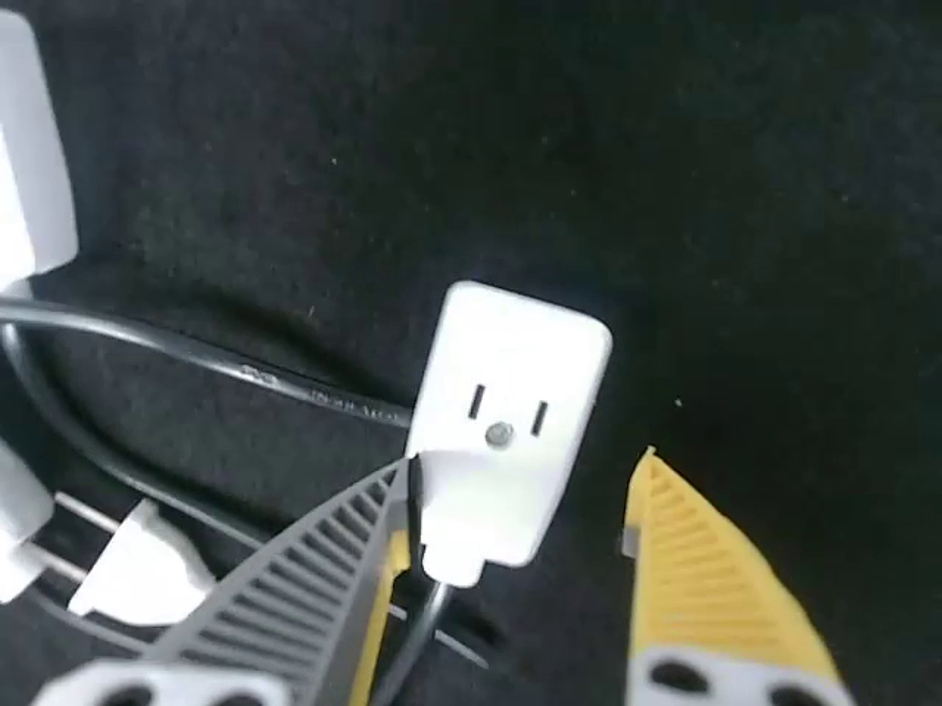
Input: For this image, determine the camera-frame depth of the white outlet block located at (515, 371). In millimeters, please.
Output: Depth: 121 mm.
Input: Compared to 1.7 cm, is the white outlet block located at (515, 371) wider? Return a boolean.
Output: True
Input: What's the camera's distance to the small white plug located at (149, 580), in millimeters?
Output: 156 mm or so.
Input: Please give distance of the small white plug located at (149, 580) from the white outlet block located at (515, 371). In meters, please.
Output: My estimate is 0.102 m.
